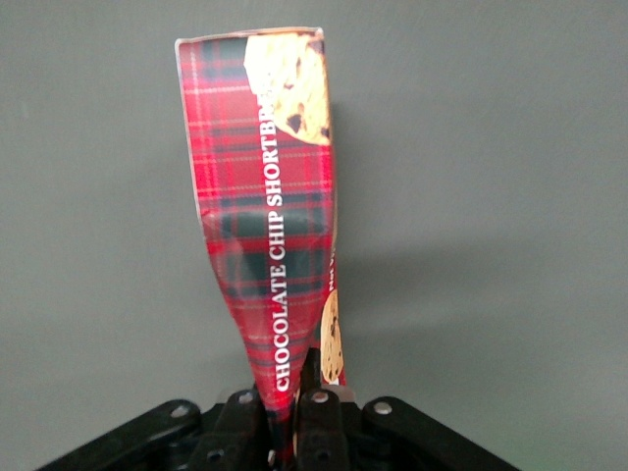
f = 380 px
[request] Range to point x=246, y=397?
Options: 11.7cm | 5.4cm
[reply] 11.7cm
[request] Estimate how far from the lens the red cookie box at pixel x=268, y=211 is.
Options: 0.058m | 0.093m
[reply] 0.093m
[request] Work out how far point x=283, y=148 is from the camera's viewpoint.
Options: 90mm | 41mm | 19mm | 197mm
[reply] 90mm
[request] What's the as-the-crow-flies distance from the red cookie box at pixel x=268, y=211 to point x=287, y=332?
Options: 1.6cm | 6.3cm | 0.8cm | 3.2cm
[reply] 3.2cm
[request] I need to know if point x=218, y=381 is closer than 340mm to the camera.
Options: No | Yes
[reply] Yes
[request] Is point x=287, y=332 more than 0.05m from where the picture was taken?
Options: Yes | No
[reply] Yes
